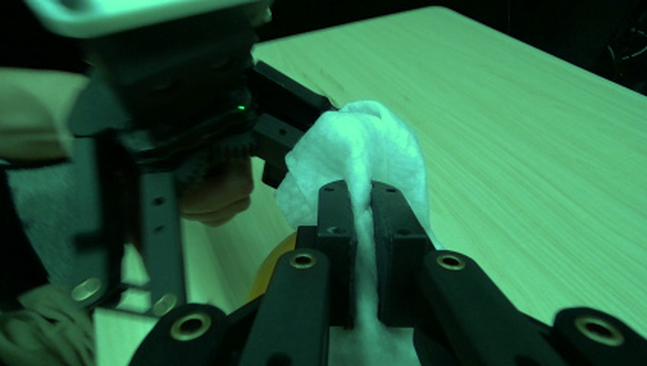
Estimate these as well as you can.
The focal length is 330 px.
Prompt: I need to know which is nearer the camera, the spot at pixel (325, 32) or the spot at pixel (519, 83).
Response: The spot at pixel (519, 83)

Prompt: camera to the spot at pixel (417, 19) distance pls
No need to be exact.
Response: ~56 cm

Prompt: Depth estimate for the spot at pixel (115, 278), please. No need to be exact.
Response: ~10 cm

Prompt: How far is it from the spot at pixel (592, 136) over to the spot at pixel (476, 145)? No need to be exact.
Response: ~13 cm

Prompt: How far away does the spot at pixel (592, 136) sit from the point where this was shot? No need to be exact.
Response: ~34 cm

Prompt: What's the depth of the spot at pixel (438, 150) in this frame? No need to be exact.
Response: ~33 cm

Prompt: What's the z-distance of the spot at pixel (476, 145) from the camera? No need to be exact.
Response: ~33 cm

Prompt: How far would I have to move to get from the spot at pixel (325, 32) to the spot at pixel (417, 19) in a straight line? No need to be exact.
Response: ~17 cm

